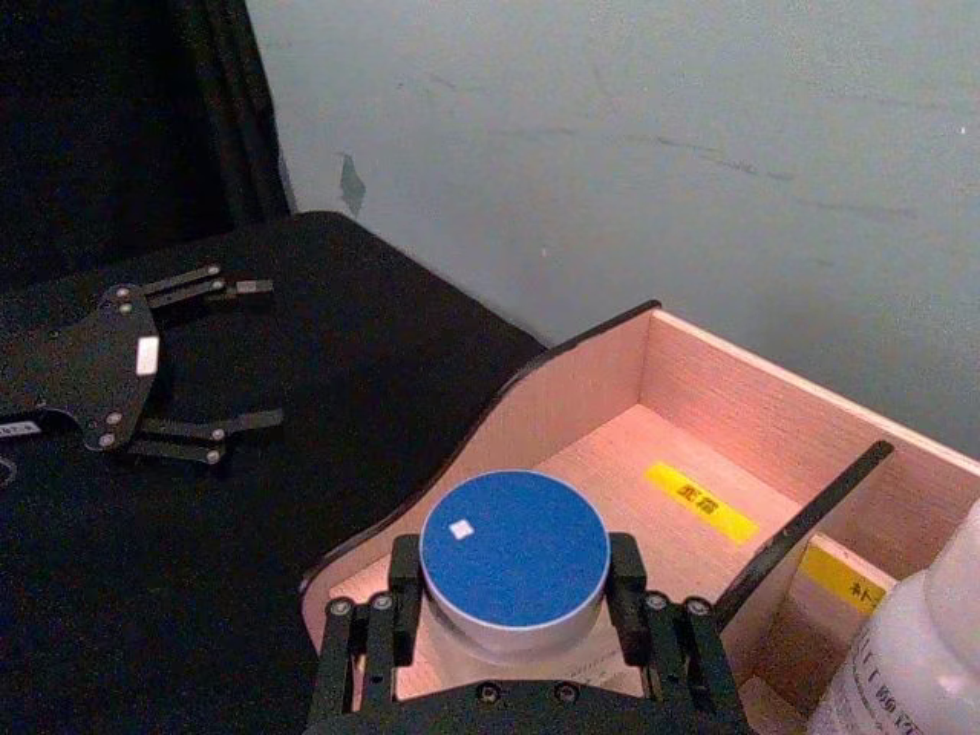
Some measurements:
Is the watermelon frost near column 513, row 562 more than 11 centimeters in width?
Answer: No.
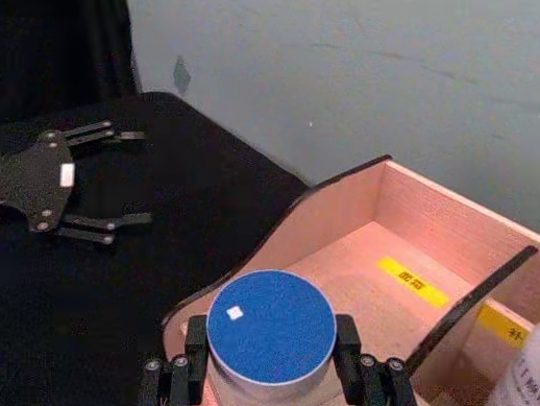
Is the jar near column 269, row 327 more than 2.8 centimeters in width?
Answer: Yes.
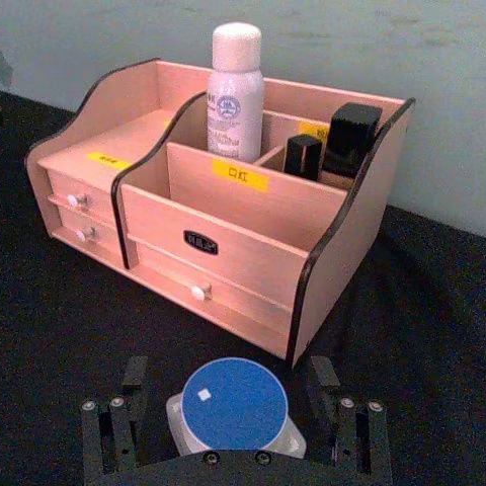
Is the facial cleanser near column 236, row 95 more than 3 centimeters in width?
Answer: Yes.
